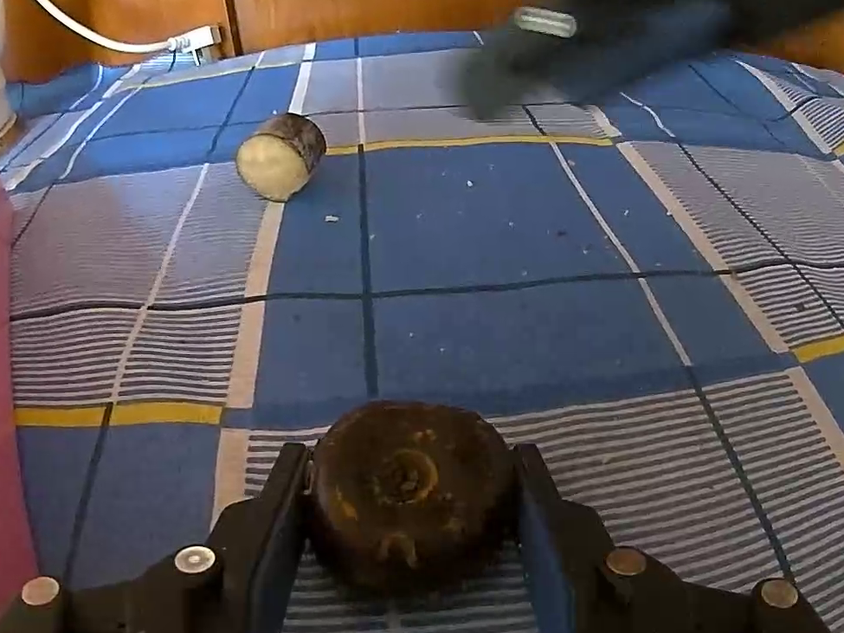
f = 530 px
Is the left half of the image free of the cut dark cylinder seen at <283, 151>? no
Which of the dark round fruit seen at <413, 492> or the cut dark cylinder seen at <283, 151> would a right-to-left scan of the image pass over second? the cut dark cylinder
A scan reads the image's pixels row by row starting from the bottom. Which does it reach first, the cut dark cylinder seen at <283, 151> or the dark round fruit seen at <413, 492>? the dark round fruit
